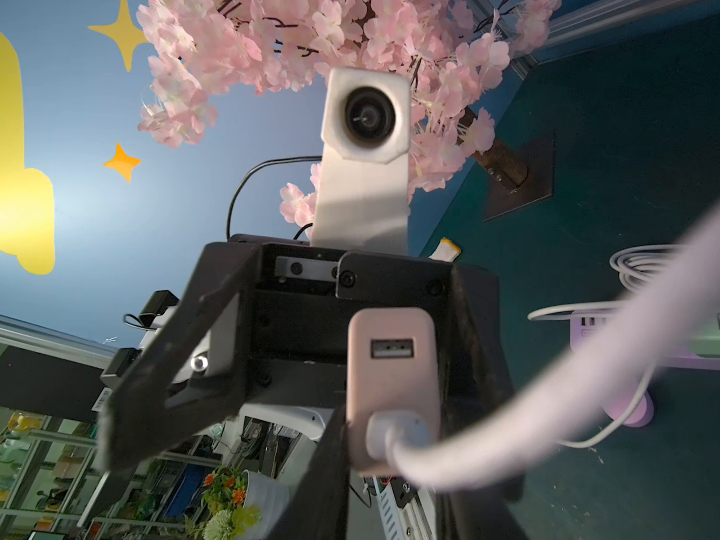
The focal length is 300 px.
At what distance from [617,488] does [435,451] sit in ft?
1.141

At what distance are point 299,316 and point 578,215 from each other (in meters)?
0.454

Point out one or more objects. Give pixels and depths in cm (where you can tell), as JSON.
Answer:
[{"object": "white cable plug", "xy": [388, 432]}, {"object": "pink USB adapter", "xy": [392, 356], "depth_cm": 9.1}]

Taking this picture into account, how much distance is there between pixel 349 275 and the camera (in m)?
0.135

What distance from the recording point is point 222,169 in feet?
2.140

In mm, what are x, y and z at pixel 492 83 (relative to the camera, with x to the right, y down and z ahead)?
(131, -171, 277)

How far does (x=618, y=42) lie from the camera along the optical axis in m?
0.463

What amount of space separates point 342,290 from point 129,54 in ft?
2.258

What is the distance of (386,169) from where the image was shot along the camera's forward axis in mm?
132

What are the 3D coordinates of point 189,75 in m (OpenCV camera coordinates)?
(-0.180, -0.194, 0.331)

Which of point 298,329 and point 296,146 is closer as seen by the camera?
point 298,329

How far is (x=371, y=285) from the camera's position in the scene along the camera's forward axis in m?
0.136

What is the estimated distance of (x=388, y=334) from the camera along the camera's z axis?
3.63 inches

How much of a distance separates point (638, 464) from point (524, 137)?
1.732ft

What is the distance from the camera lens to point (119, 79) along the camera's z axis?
1.867 feet

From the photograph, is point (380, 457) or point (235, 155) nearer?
point (380, 457)

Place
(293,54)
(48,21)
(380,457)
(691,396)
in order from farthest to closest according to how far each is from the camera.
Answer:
(48,21) > (293,54) > (691,396) > (380,457)

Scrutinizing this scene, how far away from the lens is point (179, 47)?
325mm
